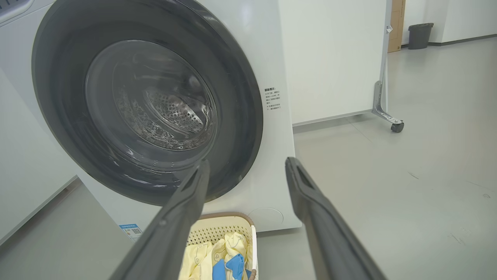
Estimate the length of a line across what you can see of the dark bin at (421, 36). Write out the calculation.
Physical span ≈ 26.1 cm
Edge pixels: (409, 36), (429, 36)
Apparent span = 429 - 409 = 20 px
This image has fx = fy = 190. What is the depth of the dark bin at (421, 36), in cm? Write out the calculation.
Distance = focal length · physical span / apparent span = 190 · 26.1 / 20 = 247.9 cm
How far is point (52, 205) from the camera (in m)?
1.034
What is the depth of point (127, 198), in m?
0.536
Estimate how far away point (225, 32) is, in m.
0.299
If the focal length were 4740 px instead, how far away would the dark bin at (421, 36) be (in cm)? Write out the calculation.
Distance = focal length · physical span / apparent span = 4740 · 26.1 / 20 = 6185.7 cm
